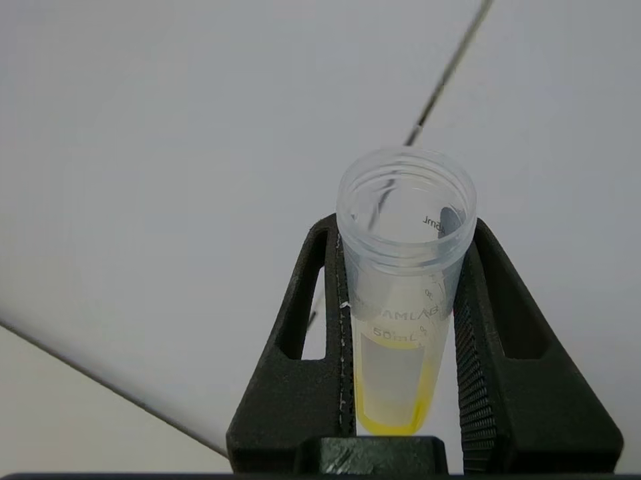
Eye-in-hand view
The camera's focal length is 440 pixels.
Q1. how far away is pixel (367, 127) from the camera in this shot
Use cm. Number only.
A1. 30.3

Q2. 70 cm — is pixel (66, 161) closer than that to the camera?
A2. yes

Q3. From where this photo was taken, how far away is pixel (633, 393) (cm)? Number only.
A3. 31.3

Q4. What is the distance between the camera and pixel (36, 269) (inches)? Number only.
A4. 18.0

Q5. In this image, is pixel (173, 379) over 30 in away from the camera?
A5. no

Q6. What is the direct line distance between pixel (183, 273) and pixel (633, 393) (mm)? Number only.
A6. 386

